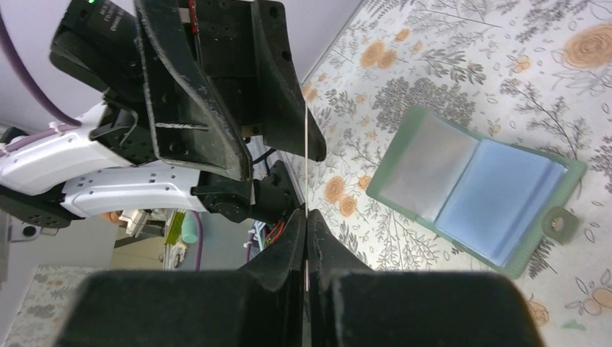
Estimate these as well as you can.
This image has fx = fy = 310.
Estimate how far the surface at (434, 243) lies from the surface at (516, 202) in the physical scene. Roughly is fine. Close to 8cm.
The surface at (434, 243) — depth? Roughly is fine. It's roughly 30cm from the lens.
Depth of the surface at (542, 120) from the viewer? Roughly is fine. The camera is 27cm from the surface at (542, 120).
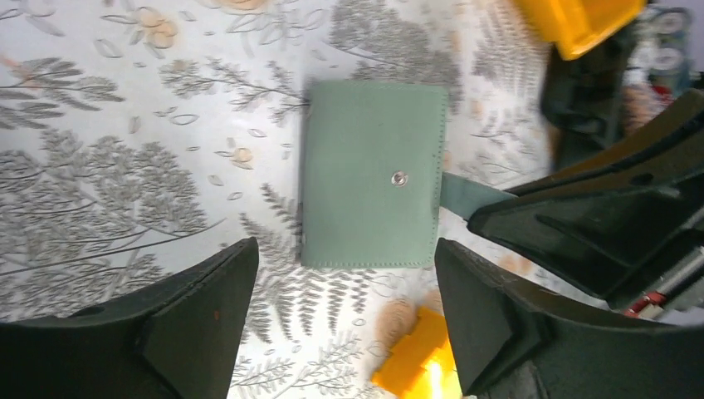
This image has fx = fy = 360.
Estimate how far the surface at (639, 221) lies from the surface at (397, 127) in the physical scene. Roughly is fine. Close to 13cm.
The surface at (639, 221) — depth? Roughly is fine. It's roughly 17cm from the lens.
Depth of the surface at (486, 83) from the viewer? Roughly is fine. The camera is 31cm from the surface at (486, 83).
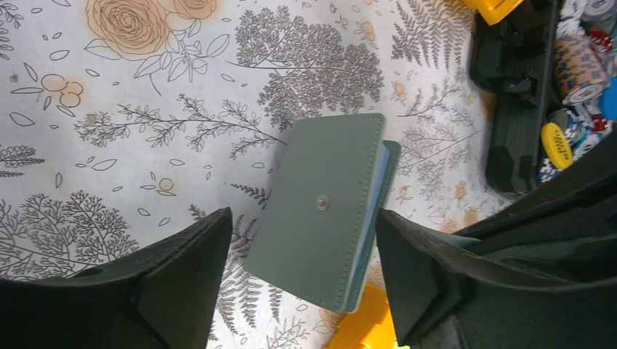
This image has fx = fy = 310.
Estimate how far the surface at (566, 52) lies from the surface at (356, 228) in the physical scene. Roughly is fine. Close to 35cm.
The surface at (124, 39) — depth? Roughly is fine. It's roughly 17cm from the lens.
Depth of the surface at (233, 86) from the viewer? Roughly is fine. The camera is 20cm from the surface at (233, 86).
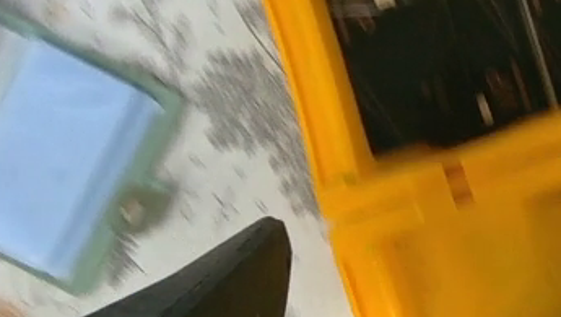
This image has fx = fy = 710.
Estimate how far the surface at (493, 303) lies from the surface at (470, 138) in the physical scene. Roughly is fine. Close to 8cm.
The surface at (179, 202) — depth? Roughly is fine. It's roughly 35cm from the lens.
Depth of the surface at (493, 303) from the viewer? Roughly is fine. The camera is 31cm from the surface at (493, 303).
